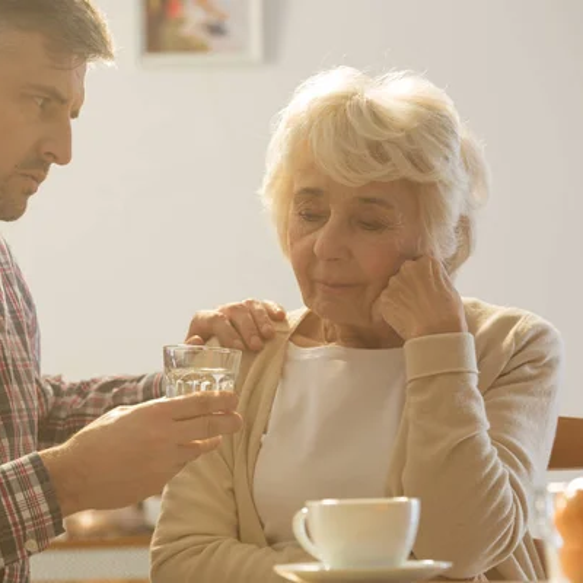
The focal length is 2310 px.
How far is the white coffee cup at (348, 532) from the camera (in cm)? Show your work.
Opposite edges: (293, 532), (418, 529)
True size: about 10.1 cm
Apparent size = sqrt((418 - 293)^2 + (532 - 529)^2) = 125 px
Distance = focal length * true size / apparent size = 2310 * 10.1 / 125 = 186.6 cm
